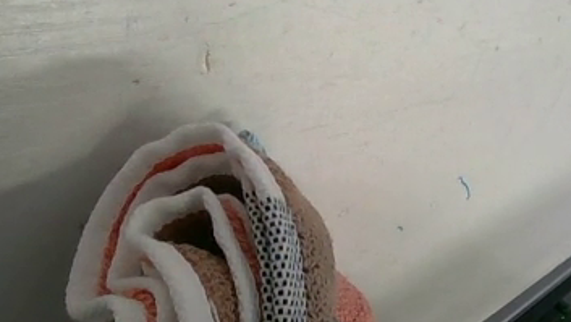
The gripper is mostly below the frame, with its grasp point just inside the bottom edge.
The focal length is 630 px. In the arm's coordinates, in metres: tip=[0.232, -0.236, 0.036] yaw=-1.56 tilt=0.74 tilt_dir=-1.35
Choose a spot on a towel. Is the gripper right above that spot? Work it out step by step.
Towel: at (204, 262)
Where the gripper would land: (181, 257)
Error right in the picture: about -0.020 m, ignoring height (the point only appears right of the landing spot because of the viewpoint)
Error up in the picture: about 0.041 m
Picture right, in the arm's axes = (cos(yaw), sin(yaw)) = (cos(-1.56), sin(-1.56)) = (0.011, -1.000)
Picture up, in the arm's axes = (-sin(yaw), cos(yaw)) = (1.000, 0.011)
Move = error right * picture right + error up * picture up = -0.020 * (0.011, -1.000) + 0.041 * (1.000, 0.011) = (0.041, 0.020) m
Goal = tip + move = (0.232, -0.236) + (0.041, 0.020) = (0.273, -0.216) m
Length of the move = sqrt(0.041^2 + 0.020^2) = 0.046 m
Lined up (within 0.02 m)? 0.046 >= 0.02, so no
